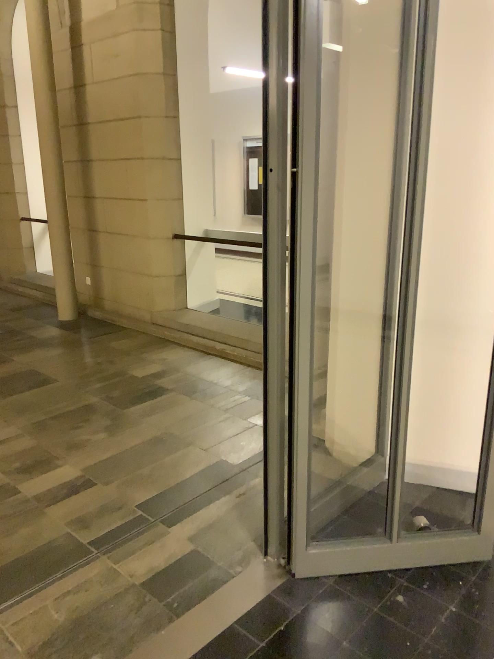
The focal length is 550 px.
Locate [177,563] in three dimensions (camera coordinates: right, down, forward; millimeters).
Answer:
(-281, 991, 2242)

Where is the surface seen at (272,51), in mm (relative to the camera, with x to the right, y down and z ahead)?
(85, -856, 1727)

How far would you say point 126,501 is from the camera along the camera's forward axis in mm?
2670

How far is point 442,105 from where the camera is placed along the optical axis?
6.70 feet

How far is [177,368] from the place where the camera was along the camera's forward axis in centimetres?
448

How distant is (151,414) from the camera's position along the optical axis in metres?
3.64

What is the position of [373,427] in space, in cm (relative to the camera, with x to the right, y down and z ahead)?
(48, 40, 206)

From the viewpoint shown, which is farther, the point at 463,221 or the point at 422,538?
the point at 422,538

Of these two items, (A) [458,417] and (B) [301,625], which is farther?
(A) [458,417]

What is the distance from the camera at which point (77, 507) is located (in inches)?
104

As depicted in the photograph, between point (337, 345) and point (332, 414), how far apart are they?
271 millimetres

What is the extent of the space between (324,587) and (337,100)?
2.18 metres

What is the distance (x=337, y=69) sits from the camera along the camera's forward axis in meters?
2.63

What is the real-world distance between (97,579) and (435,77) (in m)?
2.29

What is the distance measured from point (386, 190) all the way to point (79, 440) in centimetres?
239

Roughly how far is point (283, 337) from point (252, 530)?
1004 millimetres

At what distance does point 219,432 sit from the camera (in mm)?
3385

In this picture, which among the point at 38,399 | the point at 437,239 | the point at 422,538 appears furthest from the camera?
the point at 38,399

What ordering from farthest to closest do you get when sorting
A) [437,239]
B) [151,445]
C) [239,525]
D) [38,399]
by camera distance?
[38,399]
[151,445]
[239,525]
[437,239]

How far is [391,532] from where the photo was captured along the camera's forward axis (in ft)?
7.20

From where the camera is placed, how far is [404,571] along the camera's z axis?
2.19 m

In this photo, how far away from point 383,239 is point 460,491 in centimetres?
146

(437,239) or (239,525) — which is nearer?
(437,239)
